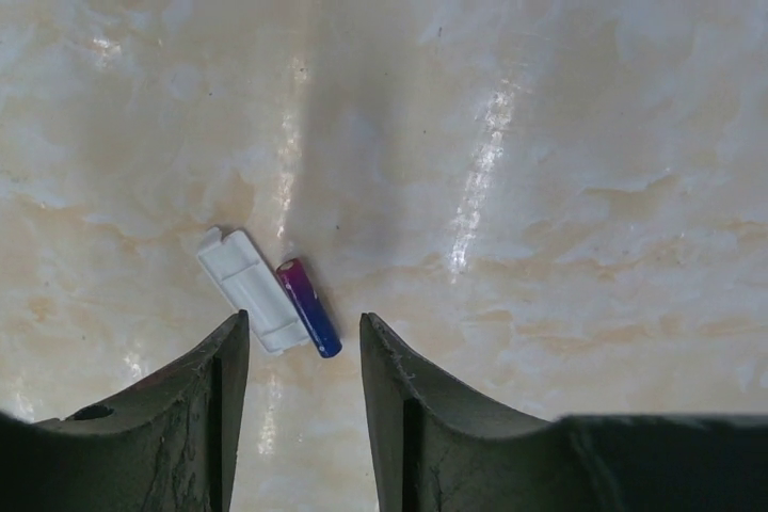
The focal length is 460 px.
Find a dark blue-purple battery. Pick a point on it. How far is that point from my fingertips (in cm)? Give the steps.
Where the fingertips would meet: pixel (303, 322), depth ≈ 14.9 cm
Dark blue-purple battery: pixel (291, 274), depth ≈ 18.0 cm
Forward = object depth − fingertip depth = 18.0 − 14.9 = 3.1 cm
Right of the fingertips ≈ -0.5 cm
Down from the fingertips ≈ -1.4 cm
Straight-line distance = √(forward² + right² + down²) = √(3.1² + (-0.5)² + (-1.4)²) = 3.4 cm
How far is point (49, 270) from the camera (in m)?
0.201
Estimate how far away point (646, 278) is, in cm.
16.8
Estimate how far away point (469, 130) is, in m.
0.154
